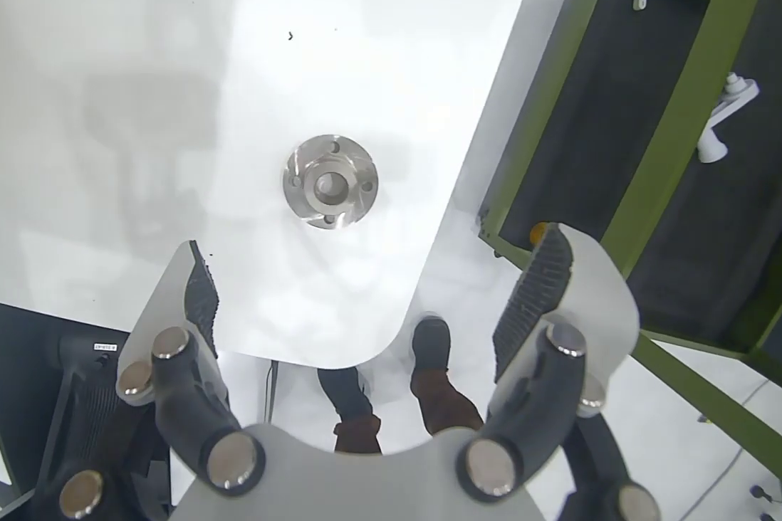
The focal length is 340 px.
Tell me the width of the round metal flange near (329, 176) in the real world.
57 millimetres

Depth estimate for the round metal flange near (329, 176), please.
198 millimetres

